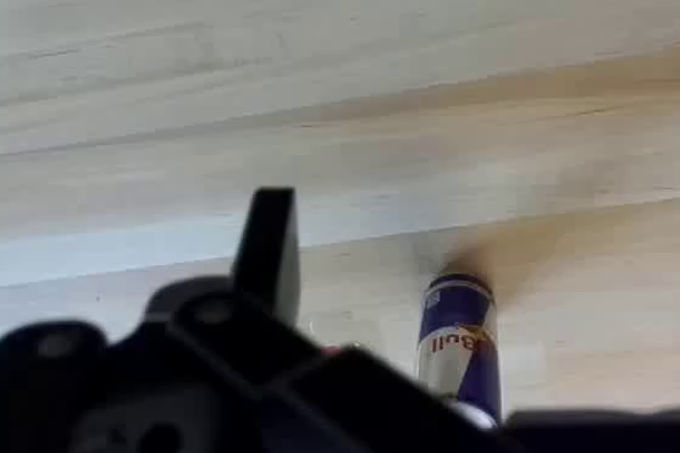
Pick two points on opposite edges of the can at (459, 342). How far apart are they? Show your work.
Real span ≈ 5.2 cm
Edge pixels: (417, 345), (497, 340)
Span in pixels = √((497 − 417)² + (345 − 340)²) = 80 px
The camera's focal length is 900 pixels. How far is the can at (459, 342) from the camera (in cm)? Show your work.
Depth = focal length × real span ÷ span in pixels = 900 × 5.2 ÷ 80 = 58.5 cm
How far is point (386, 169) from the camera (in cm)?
59.0
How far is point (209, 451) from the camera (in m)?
0.120
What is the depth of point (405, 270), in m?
0.617
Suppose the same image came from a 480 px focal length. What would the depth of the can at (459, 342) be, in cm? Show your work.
Depth = focal length × real span ÷ span in pixels = 480 × 5.2 ÷ 80 = 31.2 cm
